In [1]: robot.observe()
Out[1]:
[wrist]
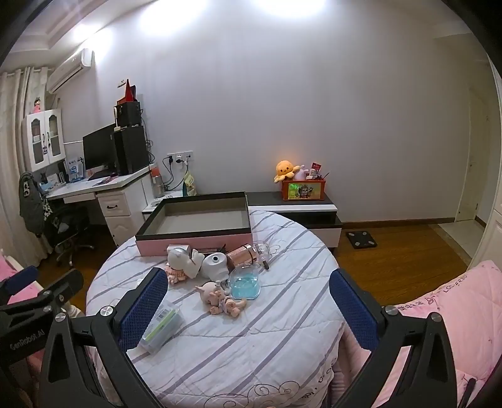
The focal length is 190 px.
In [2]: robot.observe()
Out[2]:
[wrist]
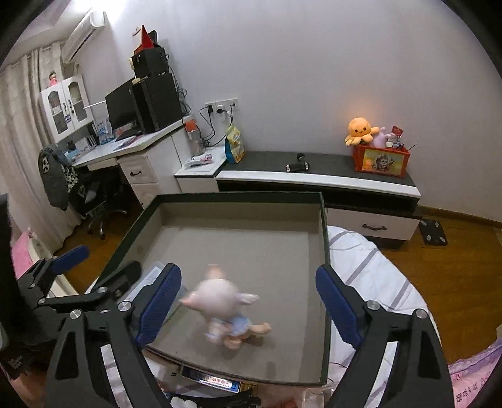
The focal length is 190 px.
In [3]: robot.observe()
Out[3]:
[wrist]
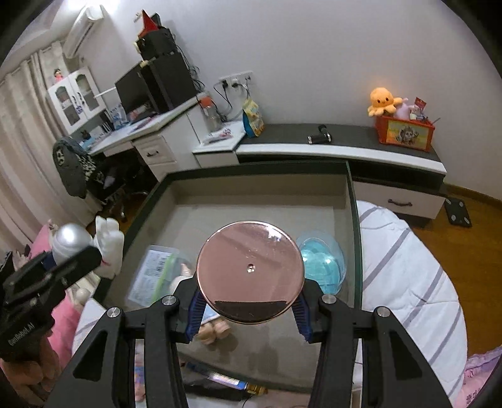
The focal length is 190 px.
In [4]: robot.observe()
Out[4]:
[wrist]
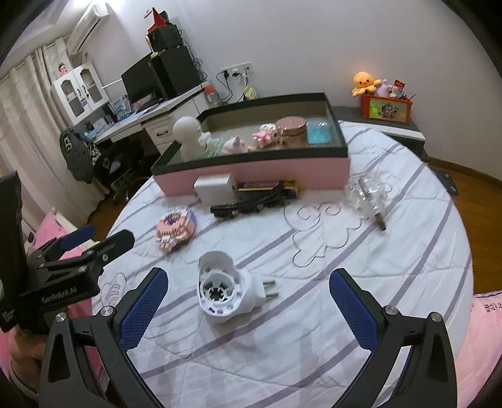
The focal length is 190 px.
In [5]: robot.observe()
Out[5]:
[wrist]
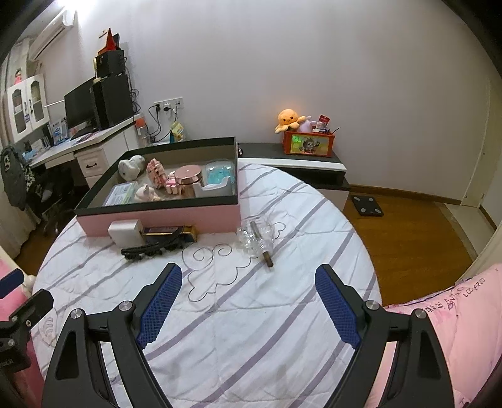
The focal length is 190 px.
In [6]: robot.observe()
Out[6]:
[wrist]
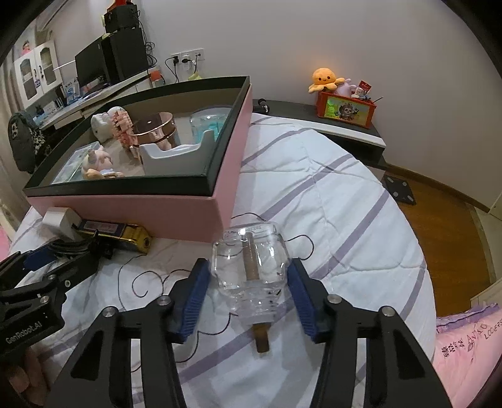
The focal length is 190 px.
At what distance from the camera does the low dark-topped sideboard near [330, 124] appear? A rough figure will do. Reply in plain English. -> It's roughly 87cm from the lens.
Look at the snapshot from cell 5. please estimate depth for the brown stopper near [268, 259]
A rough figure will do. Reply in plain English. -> Somewhere near 22cm.
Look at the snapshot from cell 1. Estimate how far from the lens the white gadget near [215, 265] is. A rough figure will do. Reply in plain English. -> Looks like 34cm.
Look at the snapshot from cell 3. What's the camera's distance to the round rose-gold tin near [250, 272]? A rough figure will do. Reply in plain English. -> The round rose-gold tin near [250, 272] sits about 8cm away.
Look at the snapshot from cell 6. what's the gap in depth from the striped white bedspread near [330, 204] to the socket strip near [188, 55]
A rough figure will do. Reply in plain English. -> Close to 76cm.
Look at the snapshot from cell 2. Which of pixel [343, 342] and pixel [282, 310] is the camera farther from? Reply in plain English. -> Looks like pixel [282, 310].
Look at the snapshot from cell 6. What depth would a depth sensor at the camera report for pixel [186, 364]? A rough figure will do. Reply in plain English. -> 8cm.
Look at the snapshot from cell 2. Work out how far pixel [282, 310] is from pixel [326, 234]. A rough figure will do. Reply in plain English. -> Best guess: 10cm.
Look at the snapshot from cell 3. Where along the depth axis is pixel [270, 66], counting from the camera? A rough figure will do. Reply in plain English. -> 89cm from the camera.
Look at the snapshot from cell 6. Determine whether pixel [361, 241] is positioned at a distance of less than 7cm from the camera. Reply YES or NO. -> NO
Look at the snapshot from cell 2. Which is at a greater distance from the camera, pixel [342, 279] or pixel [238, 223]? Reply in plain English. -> That would be pixel [238, 223].
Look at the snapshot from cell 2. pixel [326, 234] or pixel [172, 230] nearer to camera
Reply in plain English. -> Pixel [326, 234], it seems.
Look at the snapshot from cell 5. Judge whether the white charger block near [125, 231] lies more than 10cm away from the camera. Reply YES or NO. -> YES
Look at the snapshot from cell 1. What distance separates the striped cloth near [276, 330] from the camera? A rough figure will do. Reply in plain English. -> I'd estimate 25cm.
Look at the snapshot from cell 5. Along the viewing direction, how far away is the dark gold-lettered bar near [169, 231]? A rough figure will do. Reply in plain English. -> I'd say 24cm.
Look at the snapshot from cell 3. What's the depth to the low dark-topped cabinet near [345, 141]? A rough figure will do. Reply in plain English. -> Roughly 85cm from the viewpoint.
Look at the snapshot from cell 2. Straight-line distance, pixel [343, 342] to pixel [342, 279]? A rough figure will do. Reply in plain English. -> Estimated: 8cm.
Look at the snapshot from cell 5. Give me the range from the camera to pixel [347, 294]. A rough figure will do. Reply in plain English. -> 8cm or so.
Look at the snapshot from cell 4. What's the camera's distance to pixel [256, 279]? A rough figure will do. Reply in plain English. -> Depth: 16cm.
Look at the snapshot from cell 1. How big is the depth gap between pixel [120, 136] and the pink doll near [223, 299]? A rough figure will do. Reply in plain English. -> I'd say 85cm.
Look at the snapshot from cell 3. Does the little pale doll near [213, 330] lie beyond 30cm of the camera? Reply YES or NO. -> NO
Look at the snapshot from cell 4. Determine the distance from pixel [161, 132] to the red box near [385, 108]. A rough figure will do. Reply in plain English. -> Approximately 142cm.
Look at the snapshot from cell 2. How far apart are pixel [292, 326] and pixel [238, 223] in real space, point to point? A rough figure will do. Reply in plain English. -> roughly 18cm
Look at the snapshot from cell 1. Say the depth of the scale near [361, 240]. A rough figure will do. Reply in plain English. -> The camera is 153cm from the scale near [361, 240].
